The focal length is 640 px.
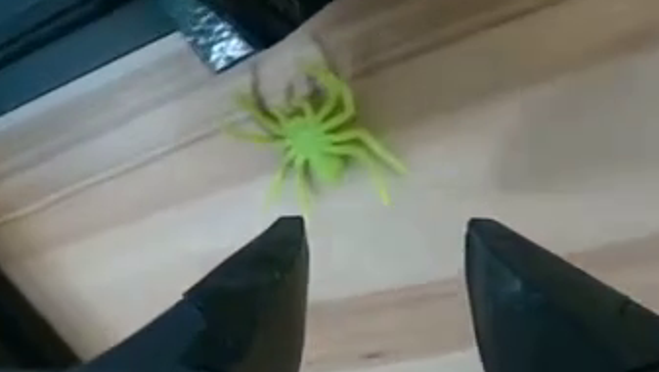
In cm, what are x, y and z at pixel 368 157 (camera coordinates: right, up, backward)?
(0.7, 0.6, -12.0)

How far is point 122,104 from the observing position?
0.125 meters

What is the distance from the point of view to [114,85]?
123mm

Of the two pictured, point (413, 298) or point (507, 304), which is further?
point (413, 298)

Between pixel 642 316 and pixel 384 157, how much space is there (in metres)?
0.057

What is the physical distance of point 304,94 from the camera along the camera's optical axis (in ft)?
0.378

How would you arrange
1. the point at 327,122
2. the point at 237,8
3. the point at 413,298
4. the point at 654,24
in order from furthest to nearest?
the point at 413,298 > the point at 327,122 > the point at 654,24 > the point at 237,8

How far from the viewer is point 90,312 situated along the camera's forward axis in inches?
6.53

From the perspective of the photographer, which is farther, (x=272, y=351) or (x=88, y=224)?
(x=88, y=224)

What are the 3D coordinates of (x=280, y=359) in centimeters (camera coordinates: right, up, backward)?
(-0.6, -2.1, -8.1)

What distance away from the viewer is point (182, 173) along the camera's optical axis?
132mm

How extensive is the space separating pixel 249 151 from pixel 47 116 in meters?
0.044

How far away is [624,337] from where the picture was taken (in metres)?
0.067

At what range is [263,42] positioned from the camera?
77 mm

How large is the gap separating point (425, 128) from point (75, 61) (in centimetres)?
6.0

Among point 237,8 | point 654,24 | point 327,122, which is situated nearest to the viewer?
point 237,8

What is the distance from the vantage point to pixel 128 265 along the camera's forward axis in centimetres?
15.2

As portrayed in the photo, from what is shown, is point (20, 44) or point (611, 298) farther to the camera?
point (20, 44)

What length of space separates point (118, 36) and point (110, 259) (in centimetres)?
7.4

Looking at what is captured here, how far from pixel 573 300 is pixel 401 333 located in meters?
0.074

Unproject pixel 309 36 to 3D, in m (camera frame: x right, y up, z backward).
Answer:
(-0.003, 0.026, -0.108)

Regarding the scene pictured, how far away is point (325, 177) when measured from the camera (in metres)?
0.125
